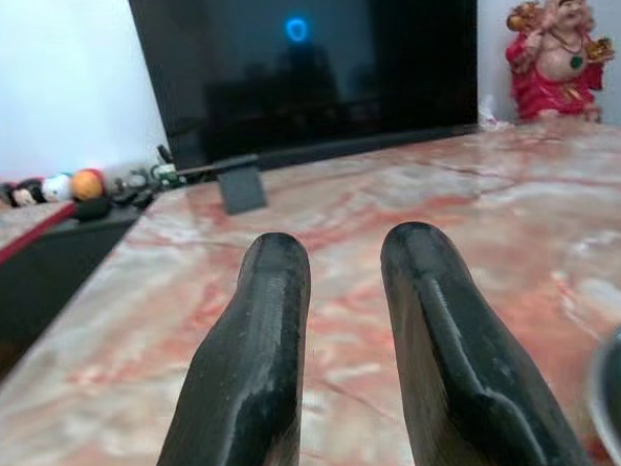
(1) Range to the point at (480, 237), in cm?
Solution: Looks like 44.1 centimeters.
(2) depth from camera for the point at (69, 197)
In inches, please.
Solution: 61.2 inches or so.
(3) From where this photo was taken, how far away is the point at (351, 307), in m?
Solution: That's 0.362 meters.
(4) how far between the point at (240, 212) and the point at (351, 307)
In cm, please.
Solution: Looks like 33.8 centimeters.
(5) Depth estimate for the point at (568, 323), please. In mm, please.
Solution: About 296 millimeters.
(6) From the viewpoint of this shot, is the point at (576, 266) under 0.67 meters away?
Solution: Yes.
